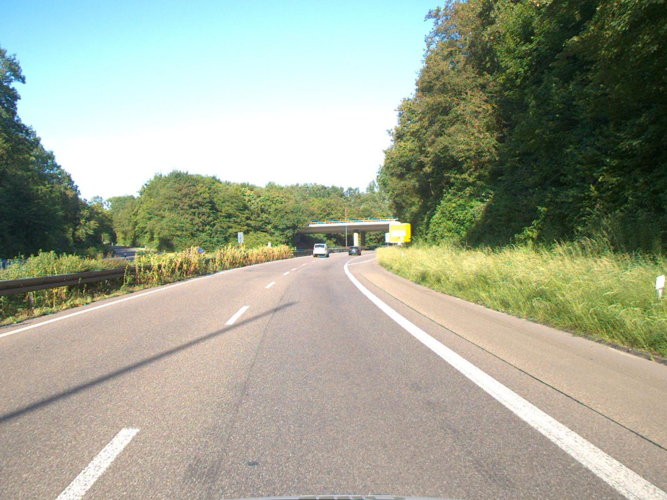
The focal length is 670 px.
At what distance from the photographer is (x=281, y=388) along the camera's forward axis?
7.39 metres

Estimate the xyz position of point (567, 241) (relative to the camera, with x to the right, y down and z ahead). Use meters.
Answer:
(7.42, -0.24, 21.52)

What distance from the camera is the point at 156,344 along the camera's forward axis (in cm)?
1048

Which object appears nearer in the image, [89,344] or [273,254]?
[89,344]

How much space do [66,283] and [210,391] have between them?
11.6 meters

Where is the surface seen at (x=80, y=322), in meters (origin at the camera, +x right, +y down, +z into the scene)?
(-5.03, 1.38, 13.28)

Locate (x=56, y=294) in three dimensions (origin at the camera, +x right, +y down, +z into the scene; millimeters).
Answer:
(-7181, 1099, 17249)

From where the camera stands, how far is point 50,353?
9.49 metres

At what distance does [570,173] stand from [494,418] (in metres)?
18.0

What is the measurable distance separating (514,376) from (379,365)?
172cm

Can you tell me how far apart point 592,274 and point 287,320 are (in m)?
6.23

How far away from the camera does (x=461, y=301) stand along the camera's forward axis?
19455 mm

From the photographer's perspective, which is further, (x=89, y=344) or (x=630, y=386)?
(x=89, y=344)

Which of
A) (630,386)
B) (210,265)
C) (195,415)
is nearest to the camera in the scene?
(195,415)

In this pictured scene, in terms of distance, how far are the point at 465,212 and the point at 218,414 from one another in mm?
35576

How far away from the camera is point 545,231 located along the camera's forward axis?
26.0m

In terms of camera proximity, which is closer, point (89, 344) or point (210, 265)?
point (89, 344)

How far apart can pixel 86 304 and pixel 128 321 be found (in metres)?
4.00

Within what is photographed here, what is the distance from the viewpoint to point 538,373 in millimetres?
8464

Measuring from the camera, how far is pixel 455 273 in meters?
24.3

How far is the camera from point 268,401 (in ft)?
22.4

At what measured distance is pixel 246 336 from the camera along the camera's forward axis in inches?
456

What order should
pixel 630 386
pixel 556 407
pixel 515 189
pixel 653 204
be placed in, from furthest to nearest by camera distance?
pixel 515 189 > pixel 653 204 > pixel 630 386 > pixel 556 407
